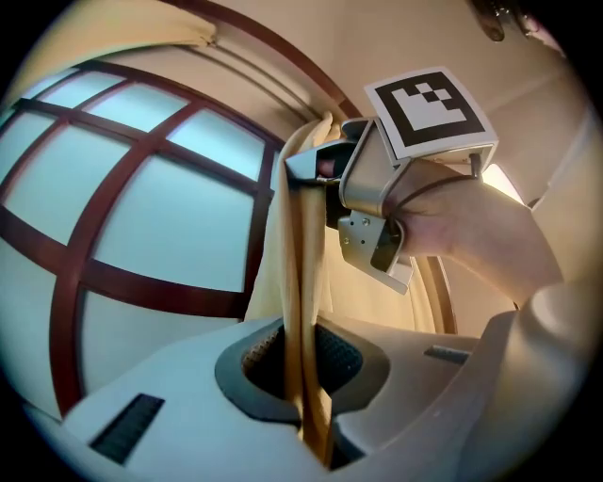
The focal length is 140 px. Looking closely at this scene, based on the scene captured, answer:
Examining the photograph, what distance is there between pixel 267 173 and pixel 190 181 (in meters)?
0.211

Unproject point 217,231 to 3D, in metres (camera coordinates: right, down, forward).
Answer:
(-0.151, -0.015, 0.237)

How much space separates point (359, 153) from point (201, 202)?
270 millimetres

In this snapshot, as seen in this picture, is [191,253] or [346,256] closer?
[346,256]

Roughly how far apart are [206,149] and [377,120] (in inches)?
14.35

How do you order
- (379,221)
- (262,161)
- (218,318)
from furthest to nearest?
(262,161) → (218,318) → (379,221)

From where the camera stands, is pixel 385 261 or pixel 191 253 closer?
pixel 385 261

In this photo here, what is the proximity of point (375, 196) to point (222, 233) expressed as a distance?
250 millimetres

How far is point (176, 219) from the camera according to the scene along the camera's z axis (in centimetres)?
19.0

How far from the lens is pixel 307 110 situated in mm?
654

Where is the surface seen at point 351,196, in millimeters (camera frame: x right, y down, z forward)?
(35, -29, 91)

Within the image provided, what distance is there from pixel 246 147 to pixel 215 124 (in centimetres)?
11.8

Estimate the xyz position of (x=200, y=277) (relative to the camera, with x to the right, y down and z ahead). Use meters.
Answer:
(-0.155, 0.059, 0.190)

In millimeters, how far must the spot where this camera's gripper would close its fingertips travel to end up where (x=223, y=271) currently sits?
176

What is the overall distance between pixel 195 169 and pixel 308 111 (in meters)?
0.779

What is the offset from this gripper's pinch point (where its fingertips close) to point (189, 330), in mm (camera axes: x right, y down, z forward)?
(-164, 77, 40)

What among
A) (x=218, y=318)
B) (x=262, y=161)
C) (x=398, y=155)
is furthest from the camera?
(x=262, y=161)

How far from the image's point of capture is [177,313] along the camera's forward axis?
147mm

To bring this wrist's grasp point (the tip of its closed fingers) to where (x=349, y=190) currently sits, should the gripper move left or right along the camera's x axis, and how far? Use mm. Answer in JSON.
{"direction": "right", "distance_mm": 25}

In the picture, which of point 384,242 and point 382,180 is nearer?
point 382,180

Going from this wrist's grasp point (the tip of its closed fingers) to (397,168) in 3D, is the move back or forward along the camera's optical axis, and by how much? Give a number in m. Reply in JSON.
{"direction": "back", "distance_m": 0.042}

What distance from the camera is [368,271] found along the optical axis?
112mm

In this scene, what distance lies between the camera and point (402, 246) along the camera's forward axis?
10.2 cm

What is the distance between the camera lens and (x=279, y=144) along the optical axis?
49.0 centimetres

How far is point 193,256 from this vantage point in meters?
0.194

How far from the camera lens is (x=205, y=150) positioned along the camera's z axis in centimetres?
26.5

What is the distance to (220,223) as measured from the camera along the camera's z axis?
247mm
